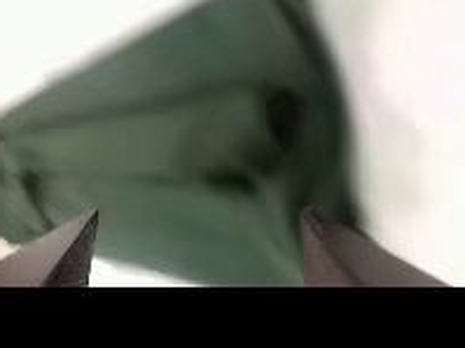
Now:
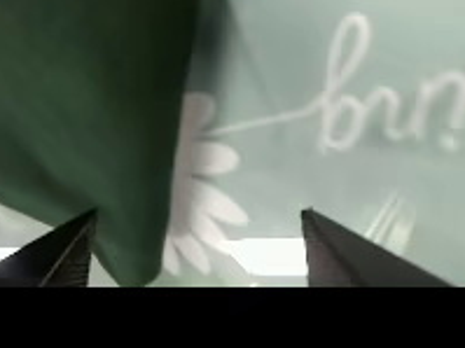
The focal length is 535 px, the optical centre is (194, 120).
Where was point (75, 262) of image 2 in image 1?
on the gripper
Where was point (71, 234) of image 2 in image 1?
on the gripper
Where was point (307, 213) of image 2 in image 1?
on the gripper
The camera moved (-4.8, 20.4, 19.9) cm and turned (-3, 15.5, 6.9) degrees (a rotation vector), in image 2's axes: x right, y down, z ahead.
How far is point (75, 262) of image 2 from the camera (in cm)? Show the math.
Match in image 1: it moves with the camera, so can't triangulate
Estimated depth: about 17.0 cm
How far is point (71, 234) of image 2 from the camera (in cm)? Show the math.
Match in image 1: it moves with the camera, so can't triangulate
Estimated depth: about 16.7 cm
